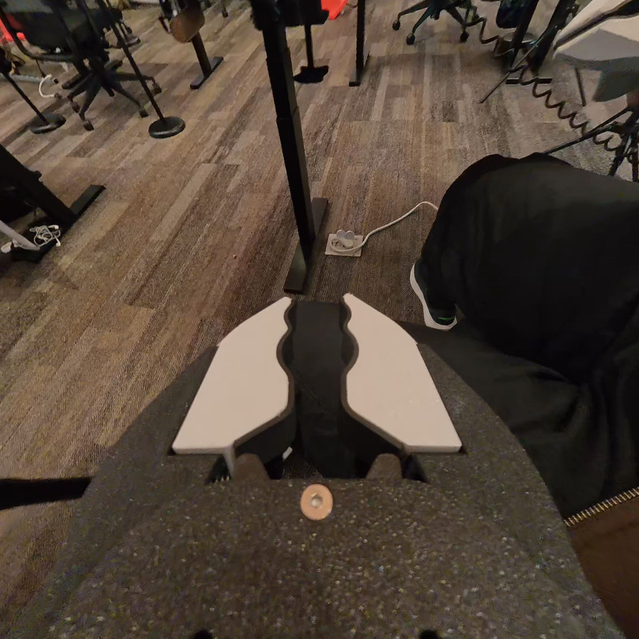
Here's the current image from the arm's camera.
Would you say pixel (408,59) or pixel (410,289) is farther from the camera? Pixel (408,59).
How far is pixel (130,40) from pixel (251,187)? About 303 cm.
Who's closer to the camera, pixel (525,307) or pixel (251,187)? Pixel (525,307).
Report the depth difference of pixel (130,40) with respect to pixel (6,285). About 156 cm.
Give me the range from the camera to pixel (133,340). About 103 cm.
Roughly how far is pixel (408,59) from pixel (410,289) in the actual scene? About 221 cm.
